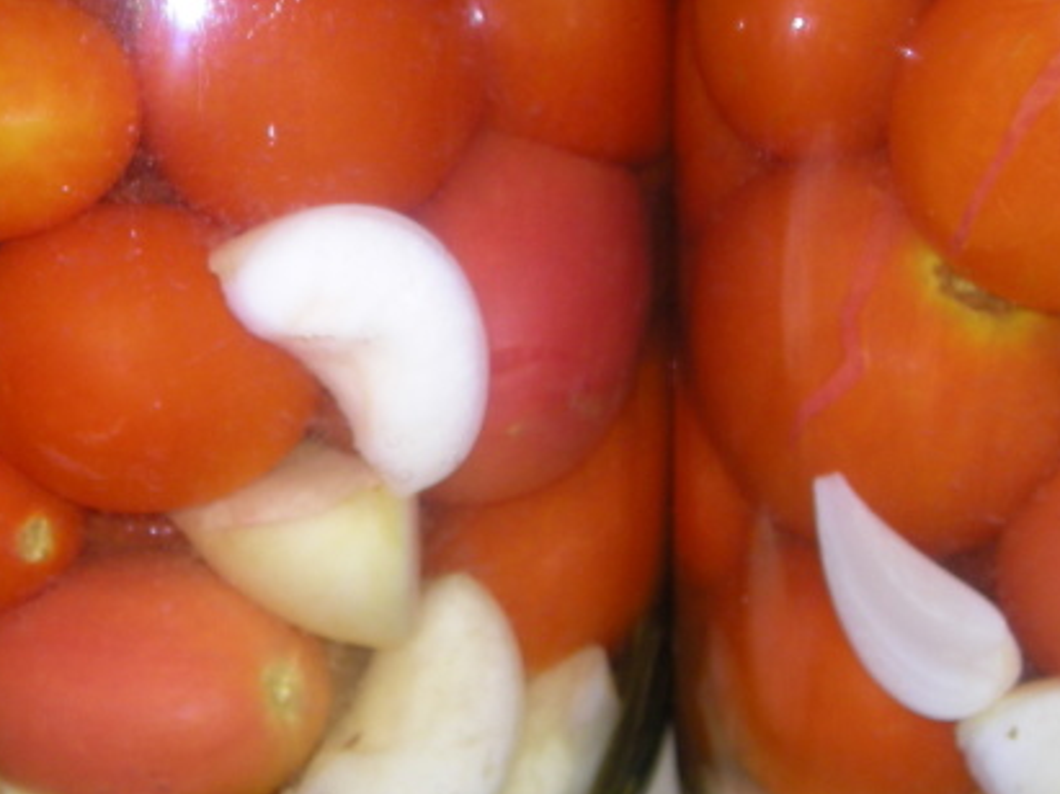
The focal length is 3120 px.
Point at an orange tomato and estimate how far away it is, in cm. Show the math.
Location: (873, 362)
Edge pixels: (697, 243), (1043, 475)
Apparent size = sqrt((1043 - 697)^2 + (475 - 243)^2) = 417 px
True size: about 7.0 cm
Distance from the camera = focal length * true size / apparent size = 3120 * 7.0 / 417 = 52.4 cm
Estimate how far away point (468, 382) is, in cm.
52.8
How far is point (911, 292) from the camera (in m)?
0.52
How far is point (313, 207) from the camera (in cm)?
51.5
